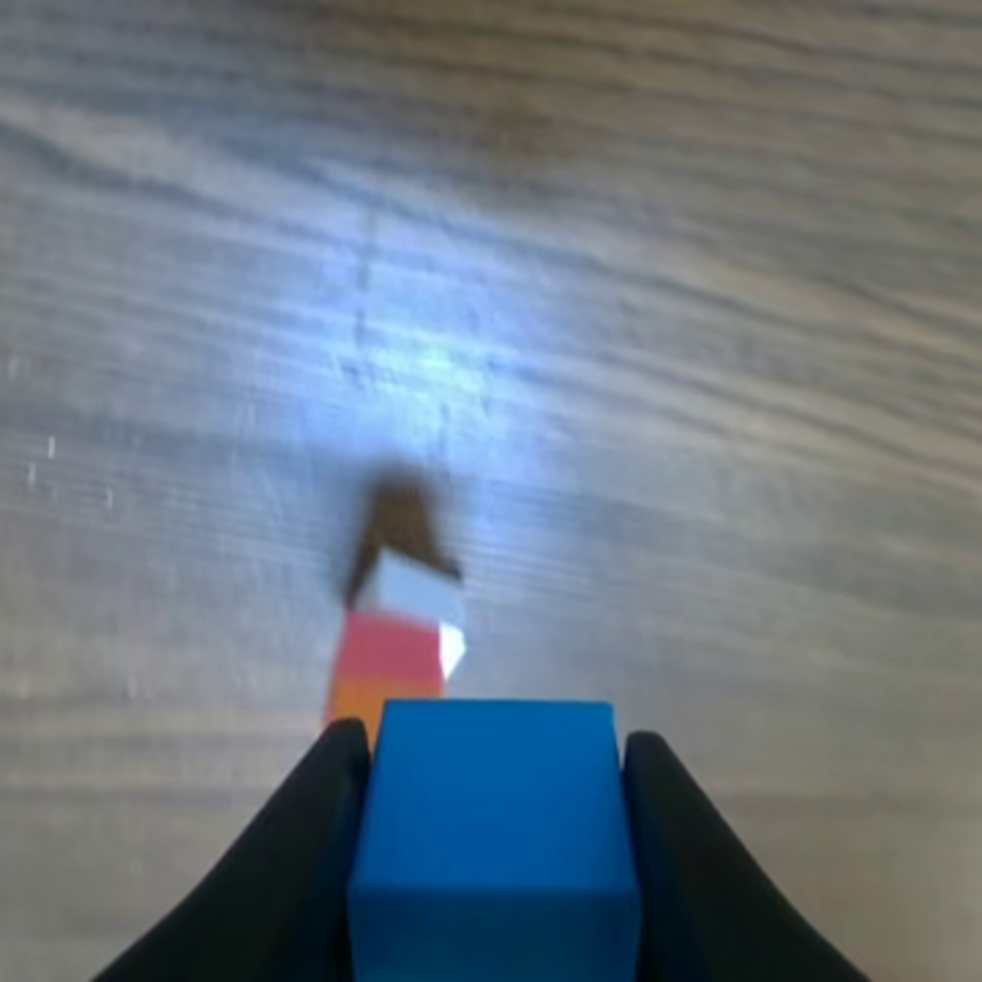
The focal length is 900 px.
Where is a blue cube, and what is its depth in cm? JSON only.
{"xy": [489, 885], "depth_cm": 7.2}
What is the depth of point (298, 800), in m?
0.075
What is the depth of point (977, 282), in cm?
22.9
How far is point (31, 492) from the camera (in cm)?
24.1
